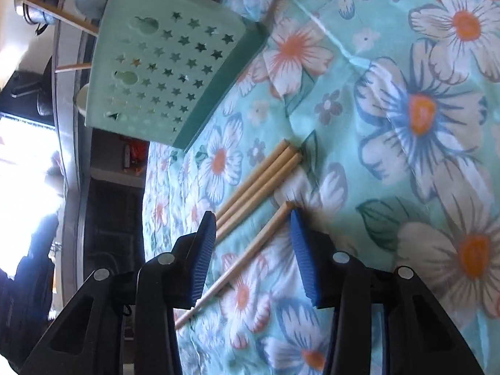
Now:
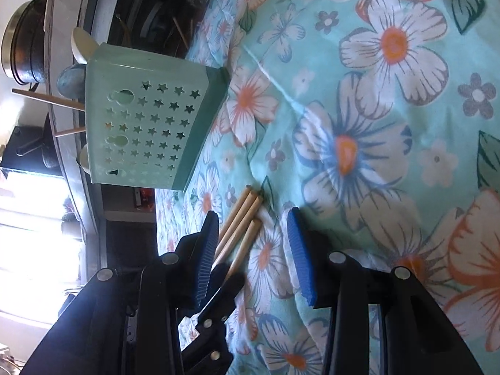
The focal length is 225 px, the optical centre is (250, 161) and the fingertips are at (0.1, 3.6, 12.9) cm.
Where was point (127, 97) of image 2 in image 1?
[150, 27]
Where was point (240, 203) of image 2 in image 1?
[270, 159]
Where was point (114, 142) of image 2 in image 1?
[121, 78]
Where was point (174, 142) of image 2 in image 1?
[189, 91]
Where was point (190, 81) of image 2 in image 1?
[226, 23]
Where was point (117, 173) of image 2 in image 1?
[116, 117]
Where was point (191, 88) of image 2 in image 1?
[225, 30]
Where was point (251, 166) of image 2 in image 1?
[291, 119]
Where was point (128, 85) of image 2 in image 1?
[155, 13]
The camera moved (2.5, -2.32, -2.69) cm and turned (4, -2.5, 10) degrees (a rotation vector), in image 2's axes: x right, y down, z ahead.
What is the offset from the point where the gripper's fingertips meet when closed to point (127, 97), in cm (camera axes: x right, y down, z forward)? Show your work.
Match in image 1: (150, 27)
Lens distortion: too large to triangulate
Depth by eye ≈ 18.3 cm
Right of the camera ≈ -11.6 cm
Down from the camera ≈ -6.1 cm
Offset = (right, down, depth) - fingertips = (-11.6, -6.1, 18.3) - (0.1, 3.6, 12.9) = (-11.7, -9.7, 5.4) cm
Would the fingertips close on that exact spot? no
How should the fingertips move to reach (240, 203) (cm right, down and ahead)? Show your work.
Match in image 1: (270, 159)
Lens distortion: small
Without the rotation = (270, 159) rotated by (-4, 2.5, -10) degrees = (281, 170)
Disparity in x = 281 - 240 = 41 px
Pixels from centre = 281 - 250 = 31 px
Depth = (focal length × move right - pixels from centre × move ahead) / disparity = (225 × 2.5 - 31 × (-2.69)) / 41 = (562.5 - (-83.39)) / 41 = 645.89 / 41 = 15.8 cm
Right of the camera = (x - centre x) × depth / focal length = (240 - 250) × 15.8 / 225 = -0.7 cm
Down from the camera = (y - centre y) × depth / focal length = (203 - 161) × 15.8 / 225 = 2.9 cm
Offset = (right, down, depth) - fingertips = (-0.7, 2.9, 15.8) - (0.1, 3.6, 12.9) = (-0.8, -0.7, 2.9) cm
Would the fingertips close on that exact spot? no
